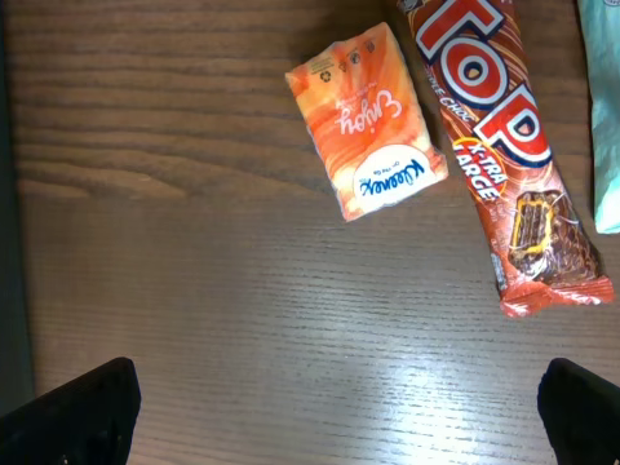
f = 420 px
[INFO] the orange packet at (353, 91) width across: 4.7 centimetres
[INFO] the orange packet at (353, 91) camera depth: 18.3 centimetres
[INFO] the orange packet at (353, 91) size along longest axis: 7.5 centimetres
